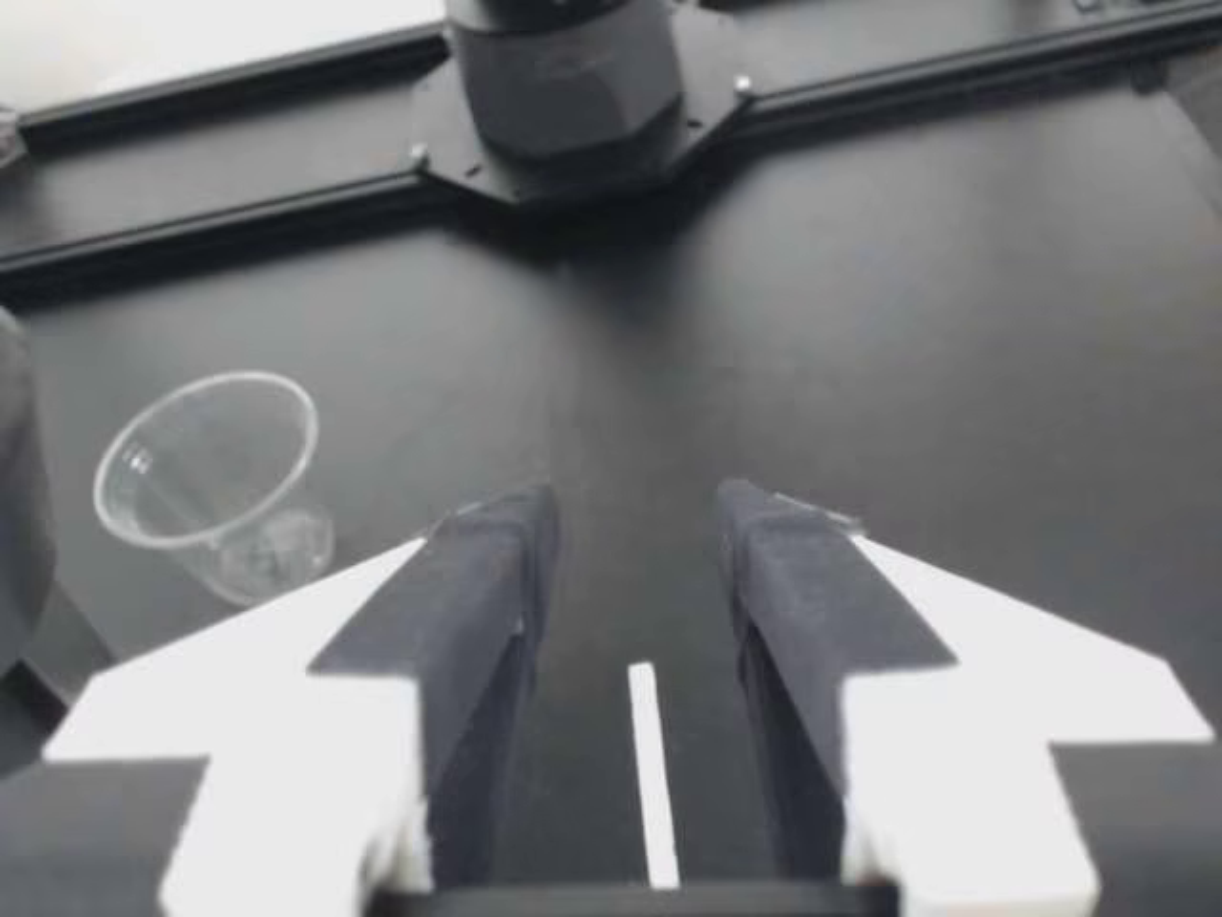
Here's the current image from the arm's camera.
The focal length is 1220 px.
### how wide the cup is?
The cup: about 8.2 centimeters.

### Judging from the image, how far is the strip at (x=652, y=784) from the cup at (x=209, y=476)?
24.8 centimeters or so.

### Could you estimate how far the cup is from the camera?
It's about 54.2 centimeters away.

